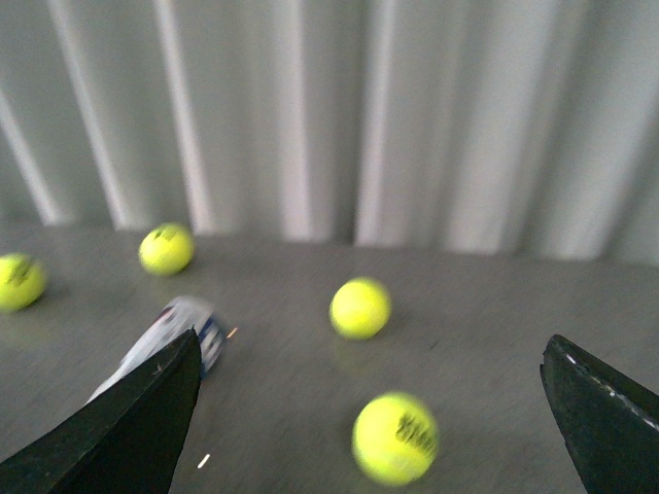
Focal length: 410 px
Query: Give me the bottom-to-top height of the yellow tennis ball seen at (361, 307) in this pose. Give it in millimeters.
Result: 62 mm
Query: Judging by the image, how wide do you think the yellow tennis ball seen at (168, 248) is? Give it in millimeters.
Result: 77 mm
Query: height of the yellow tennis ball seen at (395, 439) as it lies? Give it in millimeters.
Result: 67 mm
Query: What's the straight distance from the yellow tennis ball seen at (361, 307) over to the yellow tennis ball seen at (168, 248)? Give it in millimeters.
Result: 291 mm
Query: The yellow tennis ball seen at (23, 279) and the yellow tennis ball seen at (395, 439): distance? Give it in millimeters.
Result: 496 mm
